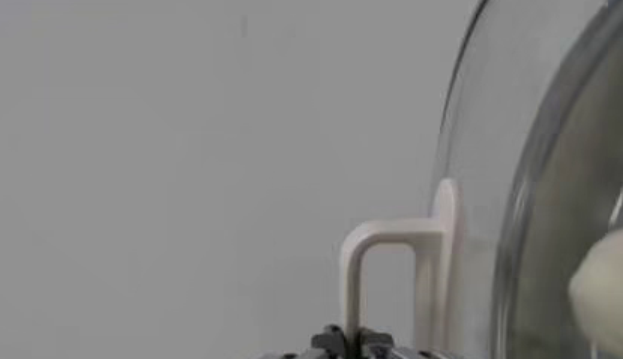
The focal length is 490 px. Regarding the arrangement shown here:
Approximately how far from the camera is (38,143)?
1.730 ft

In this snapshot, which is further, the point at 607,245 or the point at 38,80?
the point at 38,80

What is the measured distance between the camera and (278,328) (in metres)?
0.523

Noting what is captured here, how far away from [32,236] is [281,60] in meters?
0.325

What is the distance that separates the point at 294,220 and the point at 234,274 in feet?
0.285

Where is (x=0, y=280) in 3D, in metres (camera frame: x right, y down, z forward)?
(-0.339, 0.110, 0.536)

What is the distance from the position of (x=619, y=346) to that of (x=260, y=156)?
1.177 feet

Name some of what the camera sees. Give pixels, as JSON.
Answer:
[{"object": "glass", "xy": [547, 165]}]

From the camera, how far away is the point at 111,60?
1.705 feet

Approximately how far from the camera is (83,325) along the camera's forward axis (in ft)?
1.749

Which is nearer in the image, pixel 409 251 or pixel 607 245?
pixel 607 245

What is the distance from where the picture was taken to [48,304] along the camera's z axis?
53.4cm

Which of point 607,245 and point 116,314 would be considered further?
point 116,314

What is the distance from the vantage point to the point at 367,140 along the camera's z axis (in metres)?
0.510

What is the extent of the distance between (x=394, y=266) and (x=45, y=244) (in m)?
0.374

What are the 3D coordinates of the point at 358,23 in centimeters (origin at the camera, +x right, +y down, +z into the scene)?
(4.7, -15.4, 50.5)

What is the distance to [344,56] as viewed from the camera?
0.507 m

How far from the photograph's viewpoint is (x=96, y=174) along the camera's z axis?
525mm
